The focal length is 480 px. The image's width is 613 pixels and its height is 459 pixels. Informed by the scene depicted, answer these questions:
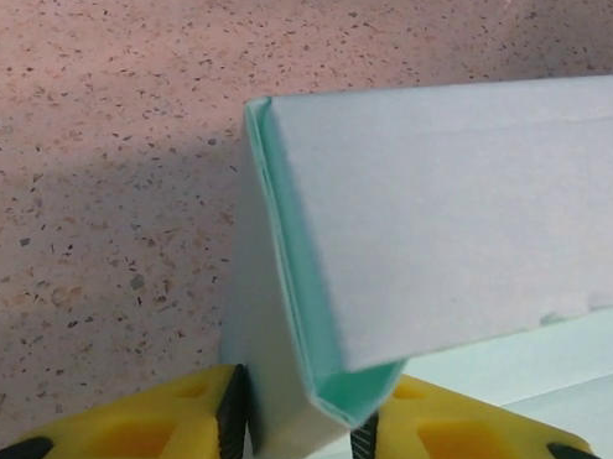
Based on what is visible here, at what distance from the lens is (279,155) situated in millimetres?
65

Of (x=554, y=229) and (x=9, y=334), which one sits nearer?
(x=554, y=229)

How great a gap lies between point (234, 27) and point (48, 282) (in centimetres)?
14.0

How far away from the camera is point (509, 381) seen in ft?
0.53

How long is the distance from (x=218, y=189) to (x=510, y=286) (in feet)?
0.43

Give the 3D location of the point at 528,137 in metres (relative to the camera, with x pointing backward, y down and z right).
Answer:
(-0.074, -0.014, 0.034)

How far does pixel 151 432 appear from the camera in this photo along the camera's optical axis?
71mm

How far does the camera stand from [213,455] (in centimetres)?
6.7

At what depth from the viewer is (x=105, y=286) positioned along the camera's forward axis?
151 millimetres

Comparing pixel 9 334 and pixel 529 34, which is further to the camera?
pixel 529 34

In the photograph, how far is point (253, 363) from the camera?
85mm

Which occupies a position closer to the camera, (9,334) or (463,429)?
(463,429)

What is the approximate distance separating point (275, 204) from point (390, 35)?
0.20 meters

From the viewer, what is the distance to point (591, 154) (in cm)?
7.4

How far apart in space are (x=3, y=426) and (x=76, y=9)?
0.17 meters

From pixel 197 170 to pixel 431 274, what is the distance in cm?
13.4

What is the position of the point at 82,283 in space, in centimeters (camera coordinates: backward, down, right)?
(-15.0, 1.7, -7.1)

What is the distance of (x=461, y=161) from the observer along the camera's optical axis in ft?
0.23

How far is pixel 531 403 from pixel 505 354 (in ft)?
0.06

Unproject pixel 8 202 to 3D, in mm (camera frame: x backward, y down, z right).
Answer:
(-158, -9, -100)

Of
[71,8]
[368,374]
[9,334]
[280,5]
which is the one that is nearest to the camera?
[368,374]

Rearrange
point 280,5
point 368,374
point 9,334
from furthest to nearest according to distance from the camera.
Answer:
point 280,5
point 9,334
point 368,374

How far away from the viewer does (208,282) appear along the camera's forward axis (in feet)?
0.52
